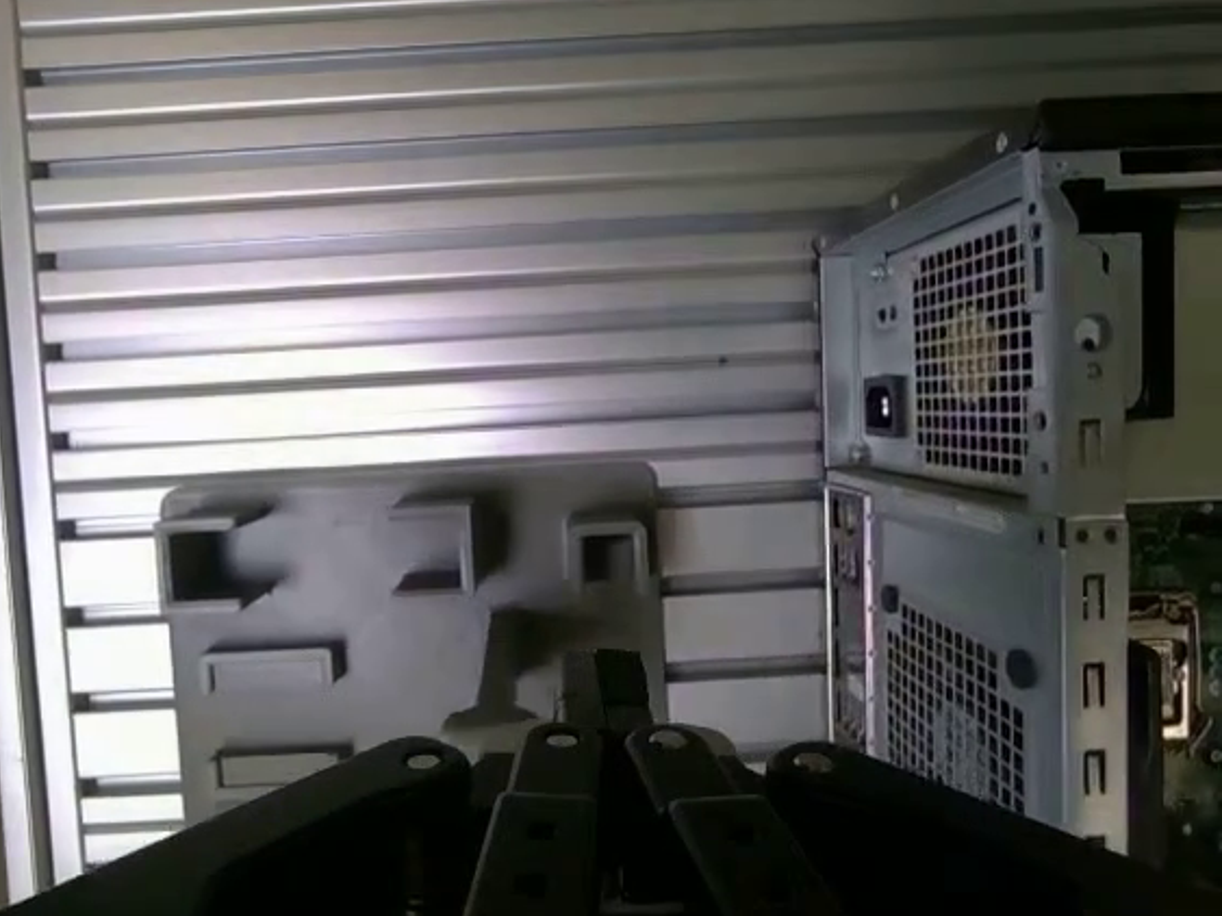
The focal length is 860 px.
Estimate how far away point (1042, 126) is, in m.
0.206
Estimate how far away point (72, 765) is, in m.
0.389
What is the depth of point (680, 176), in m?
0.371
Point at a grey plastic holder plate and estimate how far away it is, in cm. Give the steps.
Position in the image: (361, 613)
Edge pixels: (173, 656), (660, 601)
Span in the image = sqrt((660 - 173)^2 + (656 - 601)^2) = 490 px
Physical span ≈ 21.6 cm
Distance from the camera = focal length * physical span / span in the image = 860 * 21.6 / 490 = 37.9 cm
